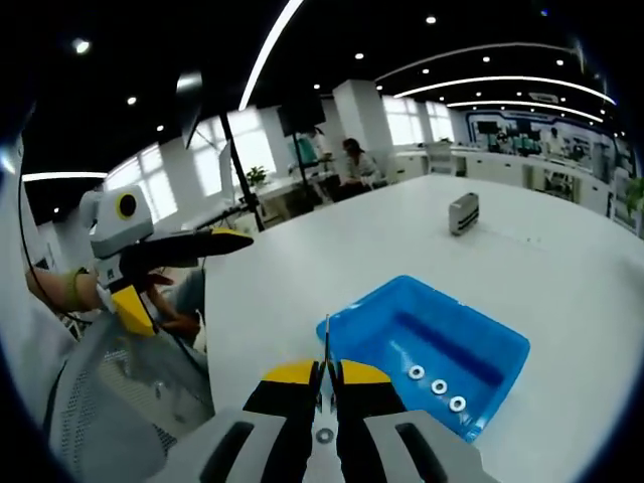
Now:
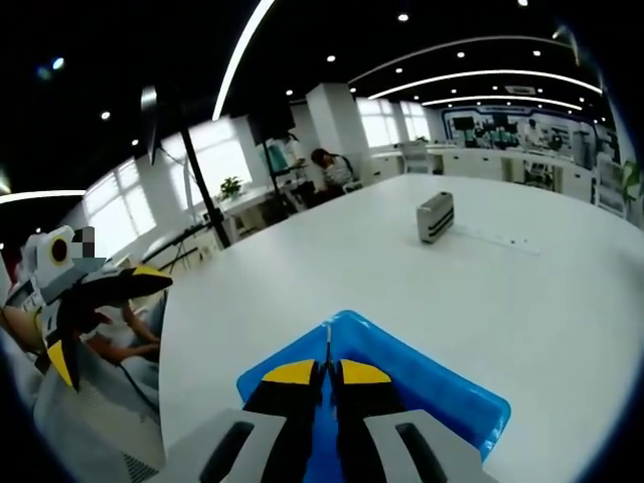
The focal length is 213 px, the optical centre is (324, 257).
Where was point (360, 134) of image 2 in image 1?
[385, 132]
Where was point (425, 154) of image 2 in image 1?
[449, 155]
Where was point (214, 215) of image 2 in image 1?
[250, 200]
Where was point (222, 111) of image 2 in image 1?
[249, 101]
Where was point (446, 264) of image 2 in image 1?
[472, 253]
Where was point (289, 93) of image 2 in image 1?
[316, 87]
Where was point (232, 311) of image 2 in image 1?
[282, 284]
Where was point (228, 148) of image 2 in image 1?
[254, 138]
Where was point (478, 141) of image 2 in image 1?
[501, 146]
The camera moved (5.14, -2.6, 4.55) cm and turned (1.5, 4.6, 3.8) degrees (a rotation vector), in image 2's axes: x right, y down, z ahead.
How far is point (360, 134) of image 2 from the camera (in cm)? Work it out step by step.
In image 1: (385, 132)
Lens distortion: too large to triangulate
Depth by eye ≈ 372.7 cm
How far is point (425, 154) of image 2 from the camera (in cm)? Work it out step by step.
In image 1: (449, 155)
Lens distortion: too large to triangulate
Depth by eye ≈ 231.5 cm
